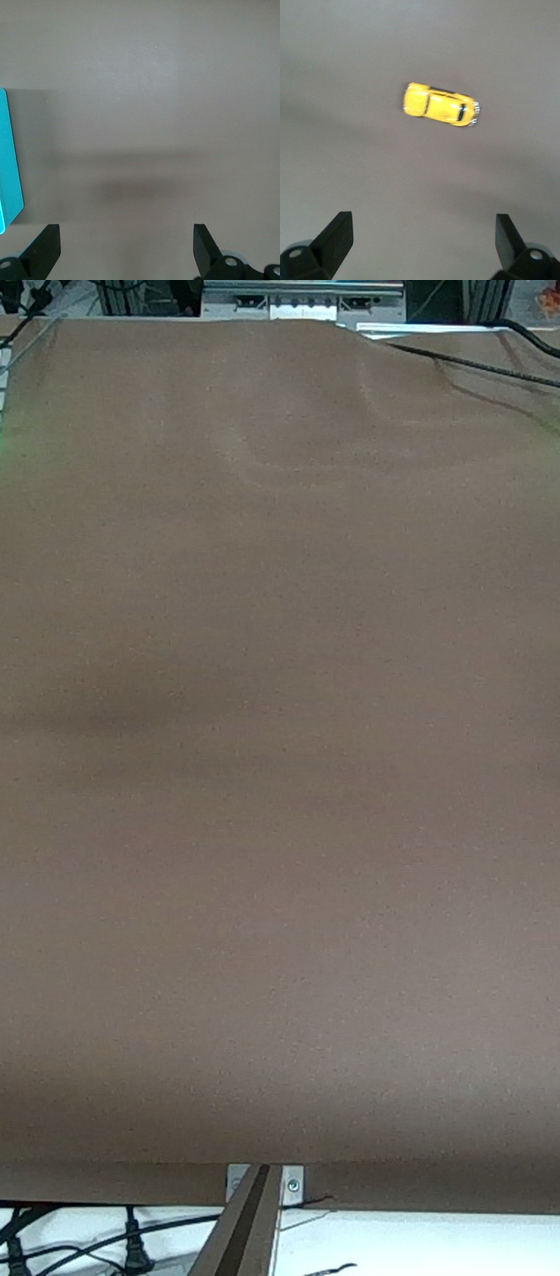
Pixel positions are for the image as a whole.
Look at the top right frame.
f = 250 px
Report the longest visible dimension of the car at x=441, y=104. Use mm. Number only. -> 113
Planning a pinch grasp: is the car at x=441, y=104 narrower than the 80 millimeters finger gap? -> yes
